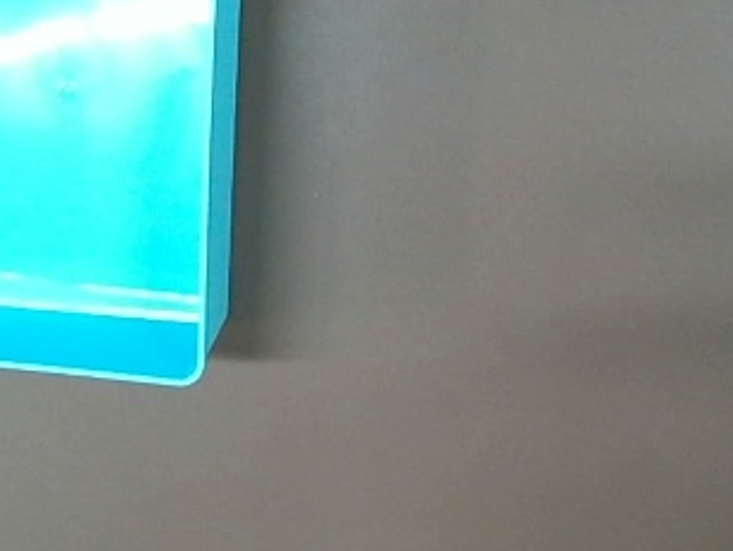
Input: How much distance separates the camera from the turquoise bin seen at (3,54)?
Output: Around 0.624 metres
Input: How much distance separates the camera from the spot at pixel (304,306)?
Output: Around 0.641 metres
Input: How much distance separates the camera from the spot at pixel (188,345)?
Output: Around 0.610 metres
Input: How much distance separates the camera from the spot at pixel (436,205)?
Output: Around 0.618 metres
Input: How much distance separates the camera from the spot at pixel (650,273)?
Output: Around 0.615 metres
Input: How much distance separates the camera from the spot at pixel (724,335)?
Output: Around 0.619 metres
